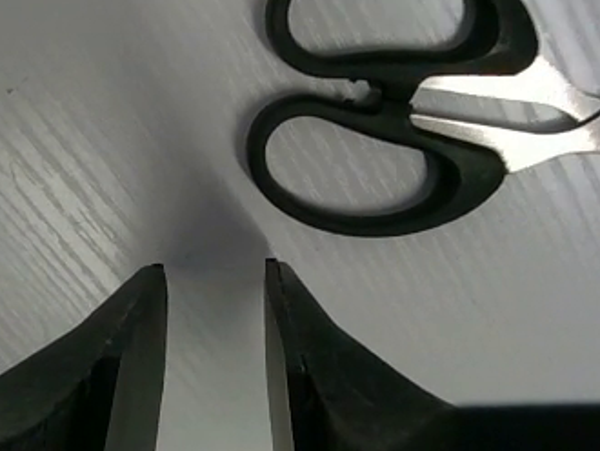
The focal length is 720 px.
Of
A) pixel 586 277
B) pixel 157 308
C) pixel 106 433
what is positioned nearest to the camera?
pixel 106 433

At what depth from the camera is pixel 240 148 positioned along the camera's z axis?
14.3cm

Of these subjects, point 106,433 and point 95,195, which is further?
point 95,195

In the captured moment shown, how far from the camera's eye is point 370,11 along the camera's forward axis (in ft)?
0.439

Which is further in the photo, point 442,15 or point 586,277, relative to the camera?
point 586,277

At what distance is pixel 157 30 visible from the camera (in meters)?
0.133

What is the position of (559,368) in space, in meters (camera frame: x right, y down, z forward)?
(0.058, 0.032, 0.169)

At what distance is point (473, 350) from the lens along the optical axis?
0.166 metres

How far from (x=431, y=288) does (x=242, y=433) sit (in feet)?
0.187

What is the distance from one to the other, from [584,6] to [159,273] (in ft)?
0.310

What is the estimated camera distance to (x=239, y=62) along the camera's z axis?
136 millimetres

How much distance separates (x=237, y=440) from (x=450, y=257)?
0.067 m

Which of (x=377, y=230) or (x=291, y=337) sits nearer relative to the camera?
(x=291, y=337)

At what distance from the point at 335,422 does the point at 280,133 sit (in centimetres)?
8.2

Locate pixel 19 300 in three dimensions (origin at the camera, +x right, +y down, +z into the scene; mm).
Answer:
(-62, 17, 155)

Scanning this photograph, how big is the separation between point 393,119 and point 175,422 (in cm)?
8.8

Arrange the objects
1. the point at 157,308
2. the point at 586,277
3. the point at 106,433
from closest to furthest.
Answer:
1. the point at 106,433
2. the point at 157,308
3. the point at 586,277

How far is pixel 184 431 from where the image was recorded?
0.172 metres

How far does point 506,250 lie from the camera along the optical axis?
0.512ft

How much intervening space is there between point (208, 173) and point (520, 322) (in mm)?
76

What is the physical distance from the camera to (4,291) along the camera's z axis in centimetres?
15.4

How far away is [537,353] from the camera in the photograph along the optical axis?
0.167 meters

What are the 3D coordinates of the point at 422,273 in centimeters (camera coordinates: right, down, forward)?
(2.6, 1.0, 15.7)
